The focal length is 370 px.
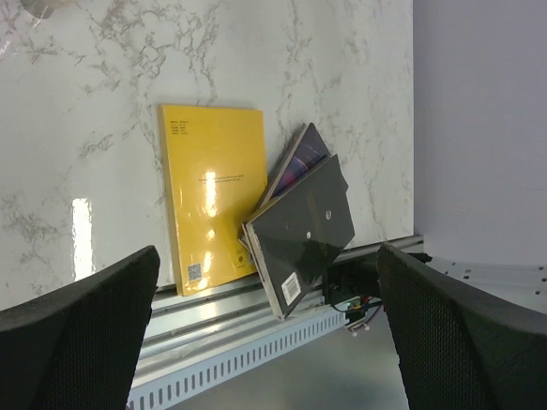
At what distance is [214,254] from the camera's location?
0.45m

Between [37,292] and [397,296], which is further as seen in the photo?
[37,292]

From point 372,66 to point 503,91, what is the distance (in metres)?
0.29

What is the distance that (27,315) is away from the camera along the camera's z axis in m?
0.08

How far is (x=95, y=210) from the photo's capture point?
36.1cm

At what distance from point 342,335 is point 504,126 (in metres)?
0.55

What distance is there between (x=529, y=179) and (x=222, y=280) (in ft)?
2.19

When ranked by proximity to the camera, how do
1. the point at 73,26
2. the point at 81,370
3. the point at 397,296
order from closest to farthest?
the point at 81,370
the point at 397,296
the point at 73,26

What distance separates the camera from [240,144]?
47.2 centimetres

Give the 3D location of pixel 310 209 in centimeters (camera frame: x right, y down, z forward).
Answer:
(5.1, 0.7, 52.0)

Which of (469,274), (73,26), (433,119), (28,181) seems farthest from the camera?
(433,119)

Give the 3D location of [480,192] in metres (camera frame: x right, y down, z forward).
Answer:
(0.457, -0.027, 0.811)

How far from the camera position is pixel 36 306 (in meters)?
0.09

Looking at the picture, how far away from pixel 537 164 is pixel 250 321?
2.145 feet

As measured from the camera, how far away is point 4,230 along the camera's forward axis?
1.011ft

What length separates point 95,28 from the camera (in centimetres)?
35.6

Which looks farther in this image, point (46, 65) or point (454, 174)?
point (454, 174)

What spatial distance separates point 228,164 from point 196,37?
0.16 m

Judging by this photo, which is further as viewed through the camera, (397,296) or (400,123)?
(400,123)

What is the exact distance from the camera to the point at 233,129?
463 mm

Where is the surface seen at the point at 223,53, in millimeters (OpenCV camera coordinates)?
(-64, -193, 468)

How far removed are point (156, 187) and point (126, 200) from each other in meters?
0.04

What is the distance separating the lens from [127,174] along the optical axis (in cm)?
38.2
